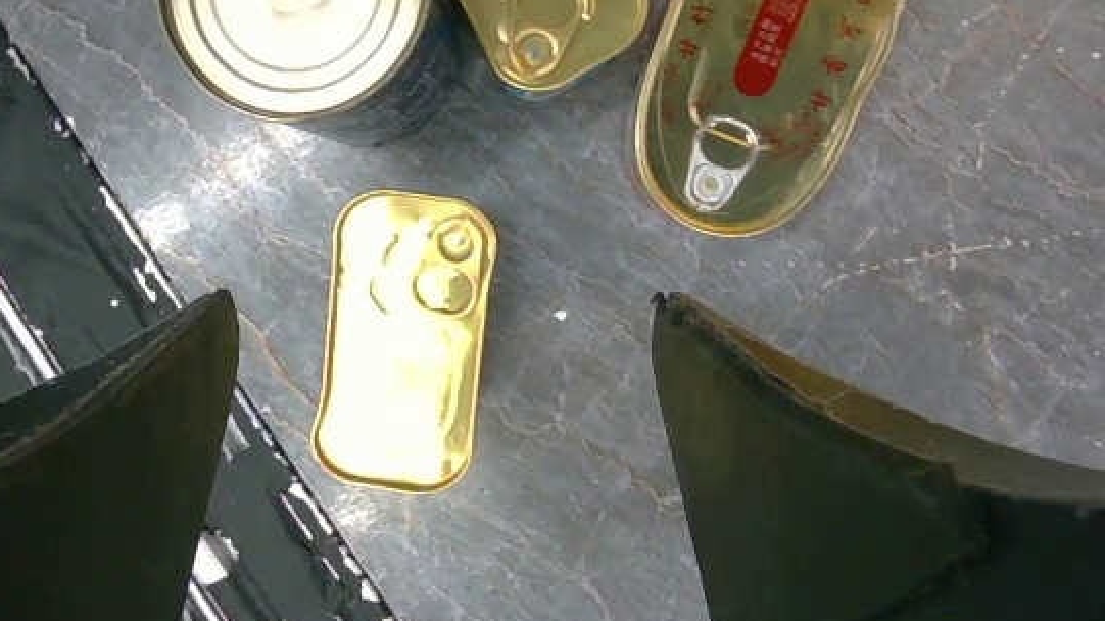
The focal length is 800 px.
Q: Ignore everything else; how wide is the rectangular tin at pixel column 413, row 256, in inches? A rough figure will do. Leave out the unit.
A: 2
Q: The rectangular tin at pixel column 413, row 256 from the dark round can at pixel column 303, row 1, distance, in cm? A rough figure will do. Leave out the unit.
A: 9
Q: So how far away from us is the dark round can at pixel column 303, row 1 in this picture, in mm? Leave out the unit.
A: 213
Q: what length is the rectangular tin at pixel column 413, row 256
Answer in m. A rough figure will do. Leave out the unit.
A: 0.10
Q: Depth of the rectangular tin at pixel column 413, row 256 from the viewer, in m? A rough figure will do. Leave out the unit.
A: 0.27
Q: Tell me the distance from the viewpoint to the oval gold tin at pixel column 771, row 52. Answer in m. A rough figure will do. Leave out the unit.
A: 0.27
